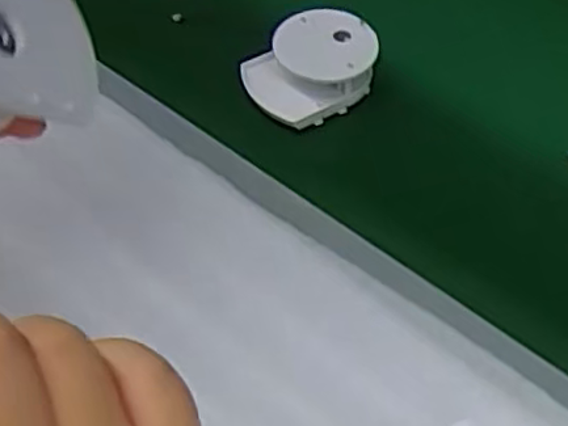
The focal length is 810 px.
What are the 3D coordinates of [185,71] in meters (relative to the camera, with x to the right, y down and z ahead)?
(-0.068, -0.099, 0.566)

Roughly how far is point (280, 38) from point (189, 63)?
0.086 m

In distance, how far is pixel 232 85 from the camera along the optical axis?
1.823 ft

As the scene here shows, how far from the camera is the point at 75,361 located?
0.204 metres

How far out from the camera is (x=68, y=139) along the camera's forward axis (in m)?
0.467

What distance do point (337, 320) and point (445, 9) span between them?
756mm

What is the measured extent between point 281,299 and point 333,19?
192 millimetres

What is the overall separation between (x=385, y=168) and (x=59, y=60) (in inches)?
9.25

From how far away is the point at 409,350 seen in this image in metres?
0.388

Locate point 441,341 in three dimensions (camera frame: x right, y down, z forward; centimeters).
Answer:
(7.6, 6.2, 39.1)

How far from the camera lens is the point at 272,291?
411mm

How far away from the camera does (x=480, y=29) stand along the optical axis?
1.076 meters

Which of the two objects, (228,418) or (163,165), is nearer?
(228,418)

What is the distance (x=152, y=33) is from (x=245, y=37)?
6.6cm

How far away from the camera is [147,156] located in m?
0.464

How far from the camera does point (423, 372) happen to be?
1.243 feet

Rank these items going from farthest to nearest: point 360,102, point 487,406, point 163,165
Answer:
point 360,102
point 163,165
point 487,406

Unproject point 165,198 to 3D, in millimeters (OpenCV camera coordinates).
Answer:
(-62, -8, 441)

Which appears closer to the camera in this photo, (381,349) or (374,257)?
(381,349)

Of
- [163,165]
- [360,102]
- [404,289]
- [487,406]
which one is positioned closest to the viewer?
[487,406]

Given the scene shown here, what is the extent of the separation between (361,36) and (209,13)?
0.393 feet

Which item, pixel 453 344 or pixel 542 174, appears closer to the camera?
pixel 453 344

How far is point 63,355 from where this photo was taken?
0.203 metres
